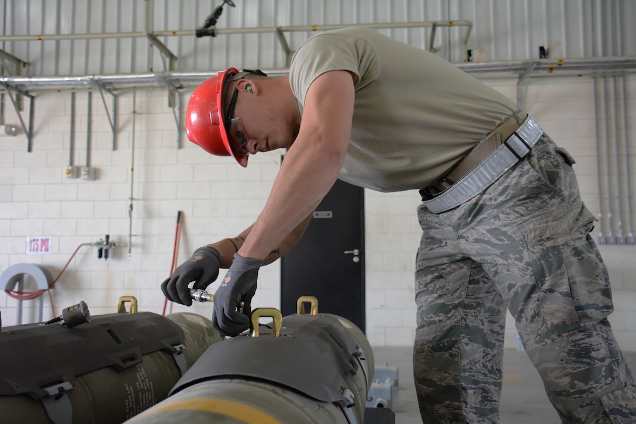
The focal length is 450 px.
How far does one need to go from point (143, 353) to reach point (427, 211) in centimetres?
98

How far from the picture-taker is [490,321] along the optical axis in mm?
1429

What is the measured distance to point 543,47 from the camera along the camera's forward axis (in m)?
4.25

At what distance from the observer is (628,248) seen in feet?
14.0

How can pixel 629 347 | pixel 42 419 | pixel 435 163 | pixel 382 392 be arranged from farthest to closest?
pixel 629 347
pixel 382 392
pixel 435 163
pixel 42 419

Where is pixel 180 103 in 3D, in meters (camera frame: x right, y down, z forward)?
(-1.46, -1.15, 4.79)

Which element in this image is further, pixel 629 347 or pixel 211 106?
pixel 629 347

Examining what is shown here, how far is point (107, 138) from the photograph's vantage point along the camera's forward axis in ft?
15.9

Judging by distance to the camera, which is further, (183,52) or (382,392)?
(183,52)

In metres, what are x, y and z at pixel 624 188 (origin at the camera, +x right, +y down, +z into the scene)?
(2.95, -0.23, 4.34)

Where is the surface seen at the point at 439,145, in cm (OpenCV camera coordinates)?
(34, -18, 125)

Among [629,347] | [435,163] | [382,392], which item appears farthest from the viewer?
[629,347]

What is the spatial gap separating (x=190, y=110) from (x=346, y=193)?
3.33 meters

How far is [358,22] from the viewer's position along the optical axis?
4.56 metres

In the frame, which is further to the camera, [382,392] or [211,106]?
[382,392]

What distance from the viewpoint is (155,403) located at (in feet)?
4.21

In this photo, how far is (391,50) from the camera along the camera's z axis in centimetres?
116

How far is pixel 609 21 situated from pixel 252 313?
196 inches

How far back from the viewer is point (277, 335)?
1.05 m

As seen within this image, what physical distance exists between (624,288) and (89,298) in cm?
530

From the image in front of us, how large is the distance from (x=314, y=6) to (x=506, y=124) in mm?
3924

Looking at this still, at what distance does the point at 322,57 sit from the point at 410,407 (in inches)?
88.1

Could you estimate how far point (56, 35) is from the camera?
170 inches
